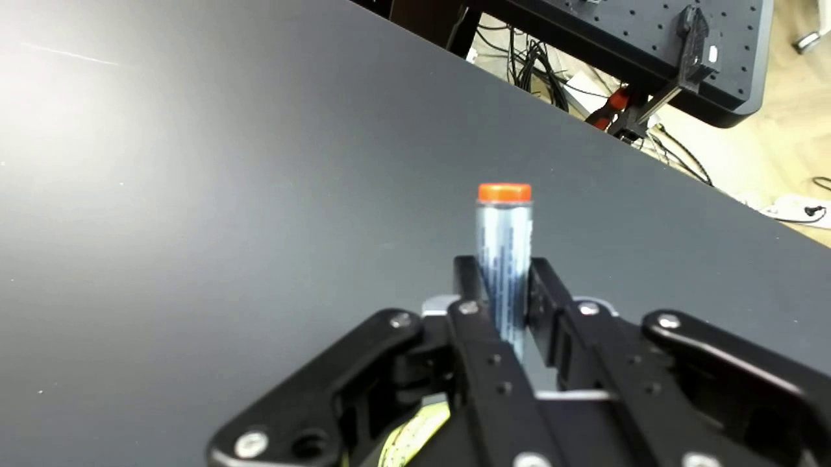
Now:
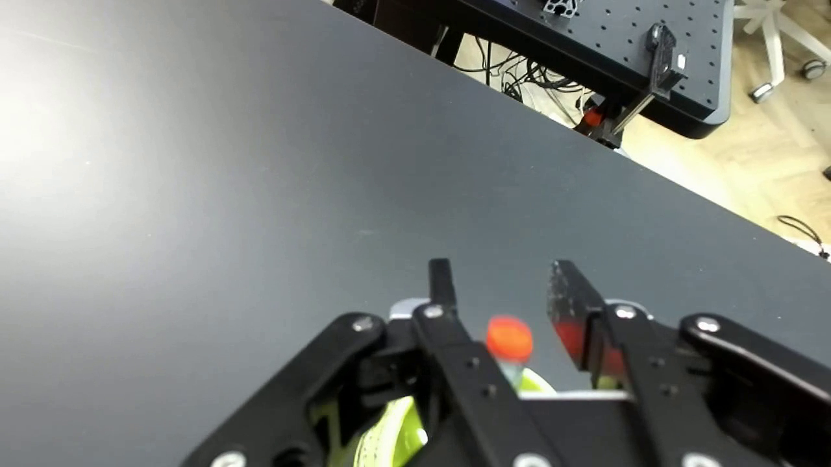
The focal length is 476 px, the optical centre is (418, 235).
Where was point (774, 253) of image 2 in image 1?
[795, 253]
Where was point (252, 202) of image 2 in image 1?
[277, 216]
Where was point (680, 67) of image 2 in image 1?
[711, 61]
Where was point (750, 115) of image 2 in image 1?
[791, 67]
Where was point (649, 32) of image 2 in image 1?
[681, 15]
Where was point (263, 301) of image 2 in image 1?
[290, 315]
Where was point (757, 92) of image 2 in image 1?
[802, 42]
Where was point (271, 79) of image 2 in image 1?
[291, 85]
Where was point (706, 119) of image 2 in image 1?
[736, 110]
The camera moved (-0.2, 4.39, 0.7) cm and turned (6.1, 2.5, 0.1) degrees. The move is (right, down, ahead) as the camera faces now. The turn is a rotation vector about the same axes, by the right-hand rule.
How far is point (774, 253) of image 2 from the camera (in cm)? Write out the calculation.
In image 1: (795, 253)
Lens distortion: small
Corrected for the turn = (795, 253) rotated by (-6.1, -2.5, -0.1) degrees = (766, 302)
Disparity in y = 302 - 253 = 49 px
Pixels from centre = 302 - 235 = 67 px
Depth = (focal length * move down - pixels from centre * move ahead) / disparity = (476 * 4.39 - 67 * 0.7) / 49 = (2089.64 - 46.9) / 49 = 2042.74 / 49 = 41.7 cm
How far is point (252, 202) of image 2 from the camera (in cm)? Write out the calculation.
In image 1: (277, 216)
Lens distortion: small
Corrected for the turn = (277, 216) rotated by (-6.1, -2.5, -0.1) degrees = (254, 267)
Disparity in y = 267 - 202 = 65 px
Pixels from centre = 267 - 235 = 32 px
Depth = (focal length * move down - pixels from centre * move ahead) / disparity = (476 * 4.39 - 32 * 0.7) / 65 = (2089.64 - 22.4) / 65 = 2067.24 / 65 = 31.8 cm
